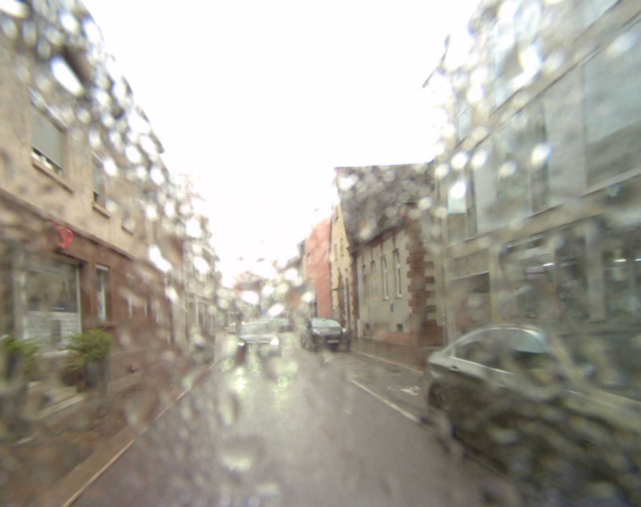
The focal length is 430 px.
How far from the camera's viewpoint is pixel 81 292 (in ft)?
29.7

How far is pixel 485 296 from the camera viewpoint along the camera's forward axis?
64.8 ft

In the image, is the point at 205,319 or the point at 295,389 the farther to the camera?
the point at 205,319

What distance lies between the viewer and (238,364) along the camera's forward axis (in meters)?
15.3

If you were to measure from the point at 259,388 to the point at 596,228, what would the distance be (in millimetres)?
7572

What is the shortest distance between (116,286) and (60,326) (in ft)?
10.5

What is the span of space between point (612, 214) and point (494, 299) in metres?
4.40

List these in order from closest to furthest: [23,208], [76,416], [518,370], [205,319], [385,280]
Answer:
[518,370], [76,416], [23,208], [385,280], [205,319]

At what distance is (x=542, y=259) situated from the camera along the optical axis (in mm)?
11237

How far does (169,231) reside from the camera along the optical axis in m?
22.0

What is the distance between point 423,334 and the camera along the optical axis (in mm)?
19033

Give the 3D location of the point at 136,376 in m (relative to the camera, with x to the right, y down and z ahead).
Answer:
(-5.50, 3.60, 11.82)

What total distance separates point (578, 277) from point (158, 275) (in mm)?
12829

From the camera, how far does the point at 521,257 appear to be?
12.4m

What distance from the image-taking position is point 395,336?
22.0 meters

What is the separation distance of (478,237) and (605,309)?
5.25 metres

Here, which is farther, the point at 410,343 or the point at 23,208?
the point at 410,343

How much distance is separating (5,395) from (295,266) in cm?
6106

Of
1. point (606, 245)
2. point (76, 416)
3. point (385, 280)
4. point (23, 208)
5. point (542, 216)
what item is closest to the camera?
point (76, 416)

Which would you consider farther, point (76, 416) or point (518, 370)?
point (76, 416)

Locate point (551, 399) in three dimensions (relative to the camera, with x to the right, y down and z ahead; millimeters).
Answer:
(1616, 1068, 3351)

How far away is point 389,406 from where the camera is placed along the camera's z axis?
7986 millimetres

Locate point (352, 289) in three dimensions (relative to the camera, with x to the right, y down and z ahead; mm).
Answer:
(1837, 2510, 30044)
